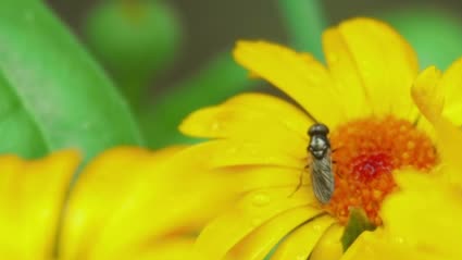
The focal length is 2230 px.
depth from camera for the flower center disc floret
[centimeters] Answer in JSON. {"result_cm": 22.5}
Distance from the fly at (321, 162) to the yellow flower at (353, 139)? [centimeters] Answer in JSON. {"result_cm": 1.0}
What would the flower center disc floret measure tip to tip? [centimeters] Answer in JSON. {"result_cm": 1.2}
Give me the depth of the yellow flower at (353, 139). [centimeters] Answer in JSON. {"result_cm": 23.1}
